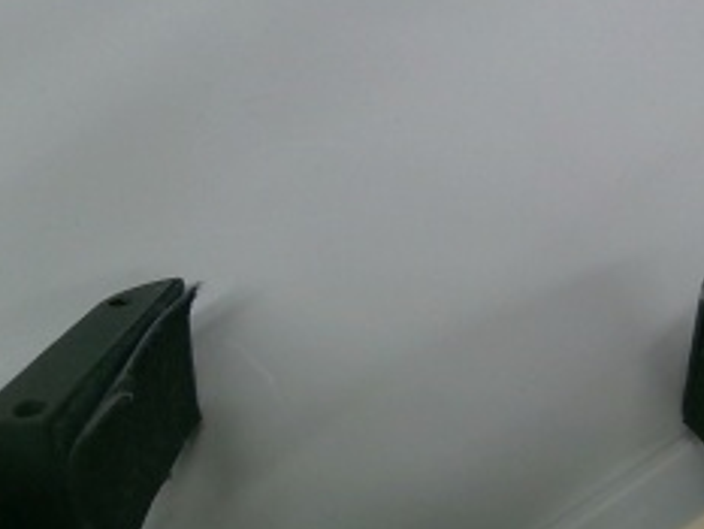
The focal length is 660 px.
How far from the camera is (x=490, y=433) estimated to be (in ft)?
0.547

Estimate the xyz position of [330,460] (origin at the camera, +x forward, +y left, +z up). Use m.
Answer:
(0.167, 0.005, -0.050)

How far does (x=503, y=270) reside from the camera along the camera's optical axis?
179mm

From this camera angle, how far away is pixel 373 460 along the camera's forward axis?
0.166 metres

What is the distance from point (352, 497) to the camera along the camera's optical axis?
0.164m

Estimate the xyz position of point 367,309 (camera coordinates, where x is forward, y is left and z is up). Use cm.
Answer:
(17.8, -0.4, -1.2)

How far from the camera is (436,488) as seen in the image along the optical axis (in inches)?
6.44

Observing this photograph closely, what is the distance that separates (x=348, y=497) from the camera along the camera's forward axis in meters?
0.164

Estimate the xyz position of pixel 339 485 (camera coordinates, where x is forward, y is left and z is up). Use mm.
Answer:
(165, 3, -56)

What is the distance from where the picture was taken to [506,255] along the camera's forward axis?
0.592ft

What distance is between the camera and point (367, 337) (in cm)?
17.6

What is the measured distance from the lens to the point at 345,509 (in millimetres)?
163
